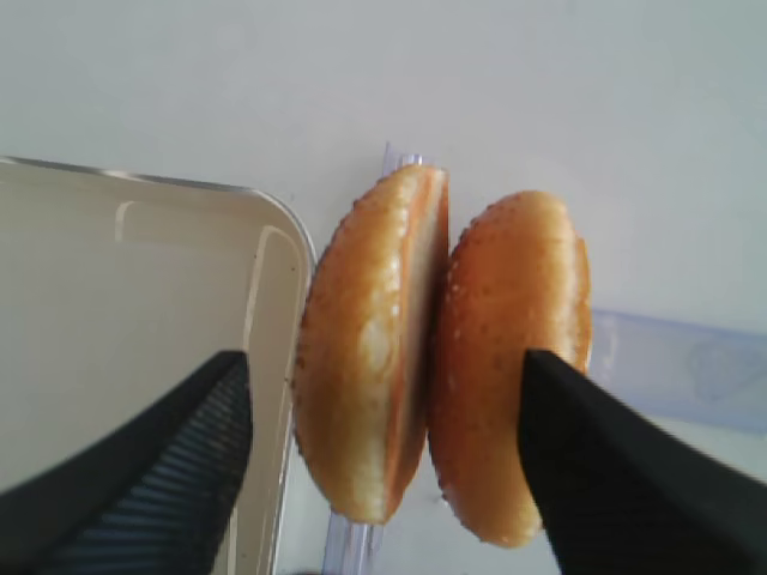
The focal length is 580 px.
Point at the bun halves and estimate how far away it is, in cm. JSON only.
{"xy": [444, 358], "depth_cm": 14.0}
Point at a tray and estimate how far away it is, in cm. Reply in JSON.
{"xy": [132, 313], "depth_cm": 23.8}
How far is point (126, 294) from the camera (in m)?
0.238
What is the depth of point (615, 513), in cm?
7.9
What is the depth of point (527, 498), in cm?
12.7
